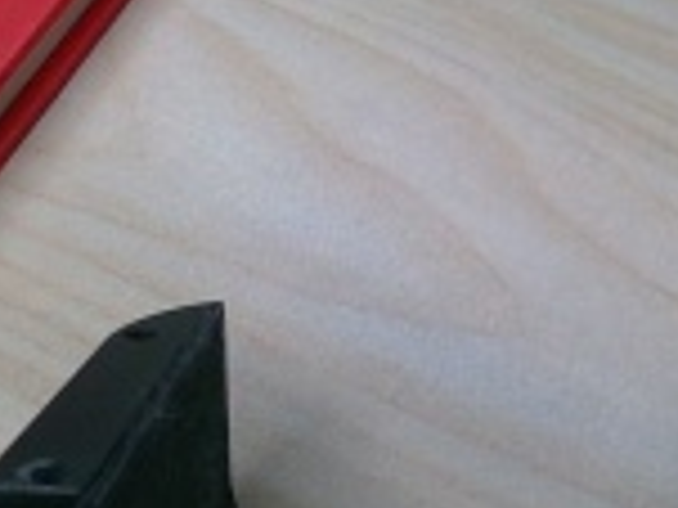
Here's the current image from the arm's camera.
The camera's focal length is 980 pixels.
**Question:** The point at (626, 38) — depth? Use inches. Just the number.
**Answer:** 5.4

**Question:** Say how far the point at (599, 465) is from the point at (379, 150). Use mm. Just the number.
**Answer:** 50

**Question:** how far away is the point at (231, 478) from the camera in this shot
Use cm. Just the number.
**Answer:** 10.4

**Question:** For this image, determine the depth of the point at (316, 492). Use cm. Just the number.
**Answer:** 10.4

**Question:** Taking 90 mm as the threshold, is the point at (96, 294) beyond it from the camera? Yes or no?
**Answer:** Yes

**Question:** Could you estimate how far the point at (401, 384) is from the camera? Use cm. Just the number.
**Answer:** 11.0

